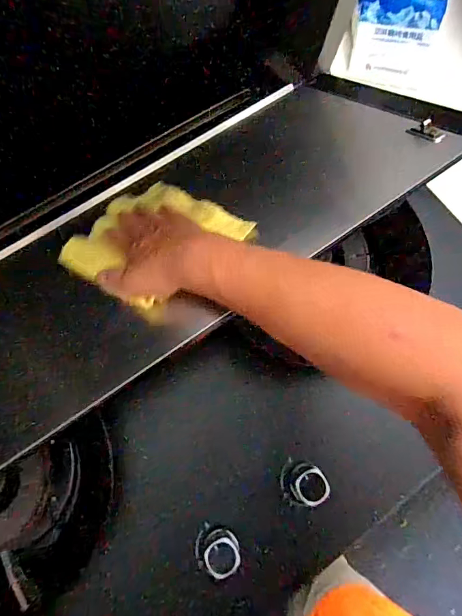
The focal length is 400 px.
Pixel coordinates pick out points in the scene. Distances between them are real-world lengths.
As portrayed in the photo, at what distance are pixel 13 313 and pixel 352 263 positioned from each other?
0.442 meters

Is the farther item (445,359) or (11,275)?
(11,275)

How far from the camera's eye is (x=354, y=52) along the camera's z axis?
62.1 cm

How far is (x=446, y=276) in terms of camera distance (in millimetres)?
615

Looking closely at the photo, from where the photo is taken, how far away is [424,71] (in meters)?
0.628

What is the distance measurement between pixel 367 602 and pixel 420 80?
77.9 centimetres

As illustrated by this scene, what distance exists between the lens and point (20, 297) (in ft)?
1.697

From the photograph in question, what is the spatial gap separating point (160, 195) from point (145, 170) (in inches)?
3.55

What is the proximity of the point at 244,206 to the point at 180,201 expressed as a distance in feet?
0.403

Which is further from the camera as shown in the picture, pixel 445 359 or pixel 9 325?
pixel 9 325

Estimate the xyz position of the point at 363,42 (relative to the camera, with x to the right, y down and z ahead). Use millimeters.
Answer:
(207, -421, 616)

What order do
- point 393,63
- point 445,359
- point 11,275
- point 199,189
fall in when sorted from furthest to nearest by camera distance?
point 393,63, point 199,189, point 11,275, point 445,359

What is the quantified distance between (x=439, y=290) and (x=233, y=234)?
375 millimetres

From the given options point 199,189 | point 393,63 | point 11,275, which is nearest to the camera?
point 11,275

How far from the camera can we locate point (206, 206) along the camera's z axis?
0.448 metres

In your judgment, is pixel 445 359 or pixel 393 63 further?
pixel 393 63

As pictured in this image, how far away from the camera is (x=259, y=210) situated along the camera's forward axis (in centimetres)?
56.1

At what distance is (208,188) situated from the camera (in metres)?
0.561

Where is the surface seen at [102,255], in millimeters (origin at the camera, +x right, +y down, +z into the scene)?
(-145, -61, 440)

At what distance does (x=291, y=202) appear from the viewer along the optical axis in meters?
0.550

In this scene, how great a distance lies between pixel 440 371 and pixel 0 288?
0.497 metres

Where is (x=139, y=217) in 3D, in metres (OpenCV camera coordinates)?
(-0.110, -0.110, 0.463)

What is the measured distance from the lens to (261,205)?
56.0cm
